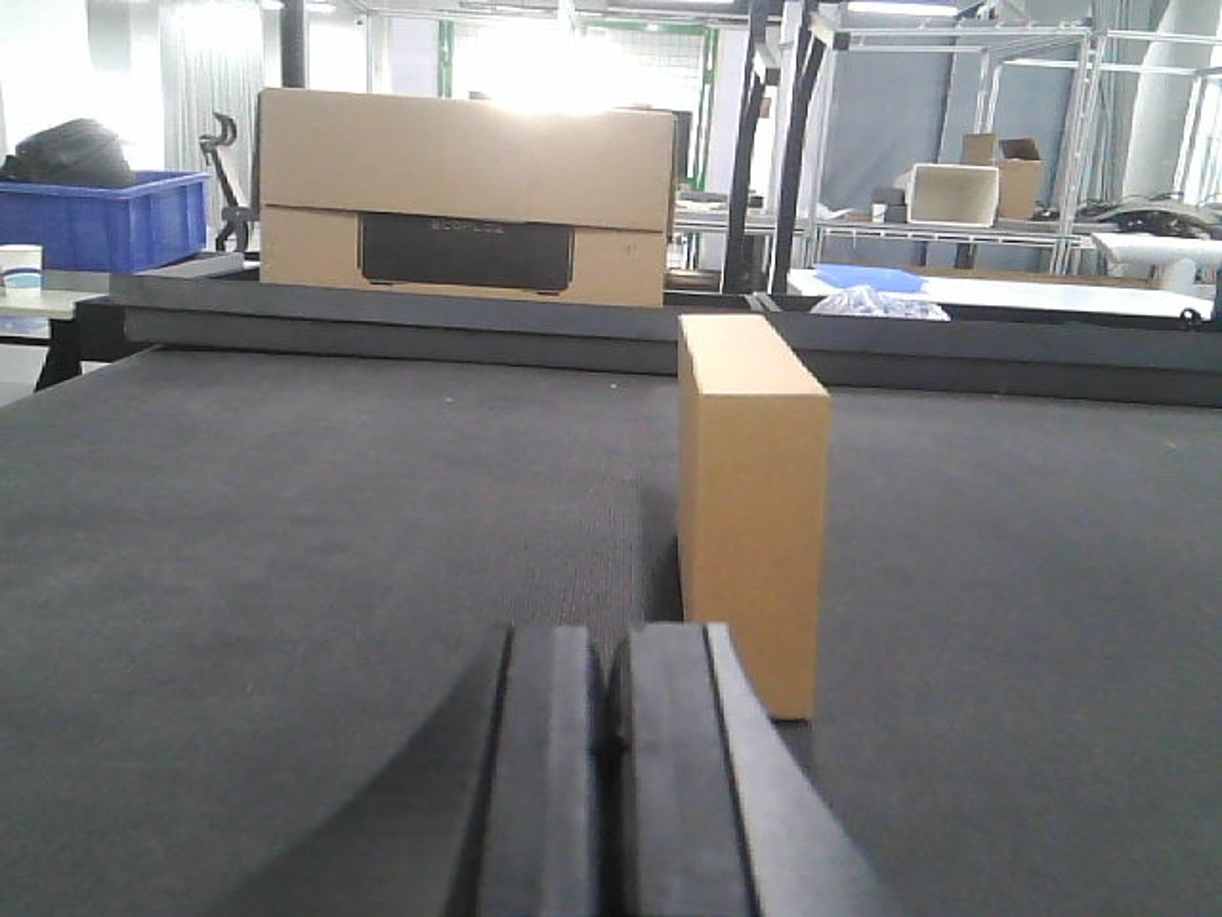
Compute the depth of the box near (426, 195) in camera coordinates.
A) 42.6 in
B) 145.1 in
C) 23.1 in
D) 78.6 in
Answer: A
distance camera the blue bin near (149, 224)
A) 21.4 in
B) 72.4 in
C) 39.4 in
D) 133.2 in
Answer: B
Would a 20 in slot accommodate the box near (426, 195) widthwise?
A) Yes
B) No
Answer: A
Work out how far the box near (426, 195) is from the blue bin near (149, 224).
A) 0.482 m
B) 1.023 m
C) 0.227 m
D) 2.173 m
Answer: B
